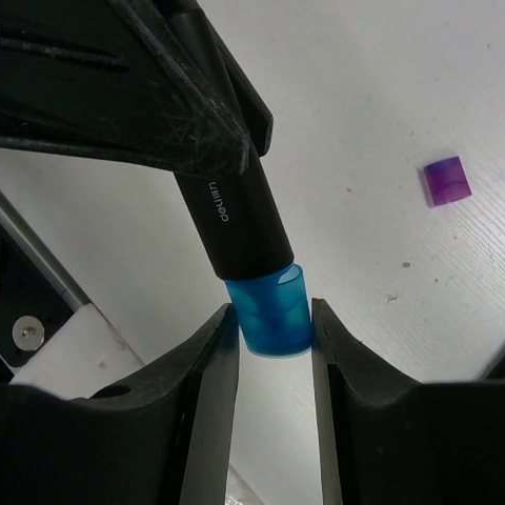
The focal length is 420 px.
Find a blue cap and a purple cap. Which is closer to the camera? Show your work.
Blue cap: at (271, 302), depth: about 13.1 cm
Purple cap: at (447, 181), depth: about 29.4 cm
Comparison: 13.1 < 29.4
Answer: blue cap
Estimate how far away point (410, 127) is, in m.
0.312
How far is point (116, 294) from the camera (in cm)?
34.1
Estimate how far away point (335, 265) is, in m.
0.317
